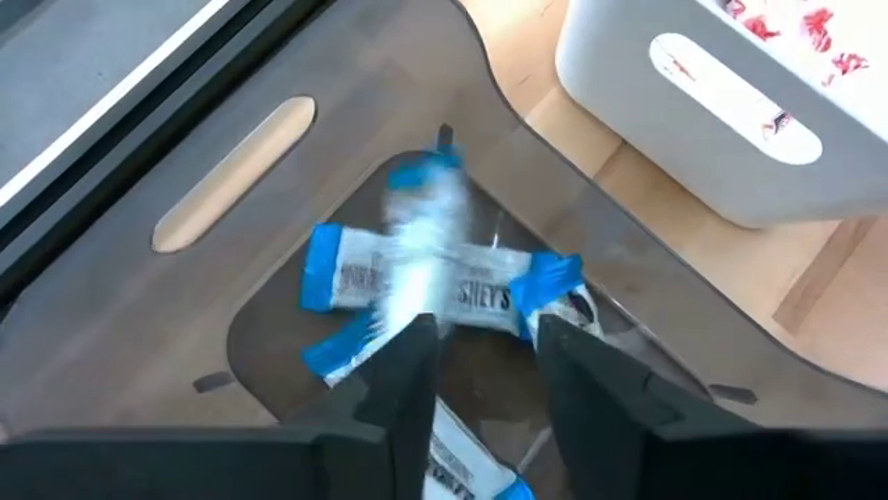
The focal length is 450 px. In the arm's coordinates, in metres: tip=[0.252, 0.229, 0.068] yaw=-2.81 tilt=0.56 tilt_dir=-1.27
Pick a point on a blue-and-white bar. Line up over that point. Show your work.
Blue-and-white bar: at (415, 264)
Where the gripper would land: (471, 339)
Gap right in the picture ≈ -0.022 m
Gap up in the picture ≈ 0.026 m
Picture right, in the arm's axes = (cos(yaw), sin(yaw)) = (cos(-2.81), sin(-2.81)) = (-0.946, -0.326)
Picture up, in the arm's axes = (-sin(yaw), cos(yaw)) = (0.326, -0.946)
Move = gap right × picture right + gap up × picture up = -0.022 × (-0.946, -0.326) + 0.026 × (0.326, -0.946) = (0.029, -0.017) m
Goal = tip + move = (0.252, 0.229) + (0.029, -0.017) = (0.281, 0.212) m
Distance to move = √(0.029² + (-0.017)²) = 0.034 m
Lined up to begin with (within 0.02 m)? 0.034 ≥ 0.02, so no
